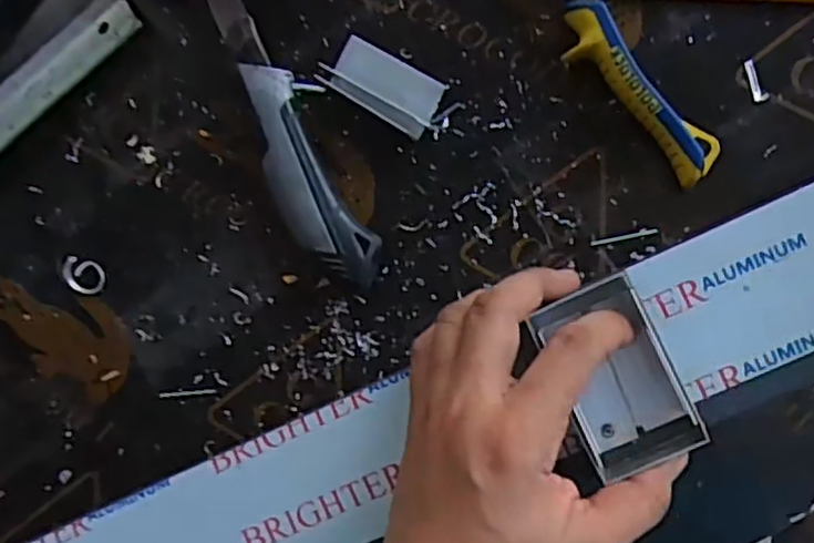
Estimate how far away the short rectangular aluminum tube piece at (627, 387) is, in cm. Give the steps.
Edges: (575, 292), (658, 464)
Actual size ≈ 8.0 cm
Size in the image = √((658 - 575)² + (464 - 292)²) = 191 px
Focal length ≈ 760 px
Depth = focal length × actual size / size in the image = 760 × 8.0 / 191 = 31.8 cm
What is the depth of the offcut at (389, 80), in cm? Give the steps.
Edges: (319, 63), (433, 126)
Actual size ≈ 7.0 cm
Size in the image = √((433 - 319)² + (126 - 63)²) = 130 px
Depth = focal length × actual size / size in the image = 760 × 7.0 / 130 = 40.9 cm
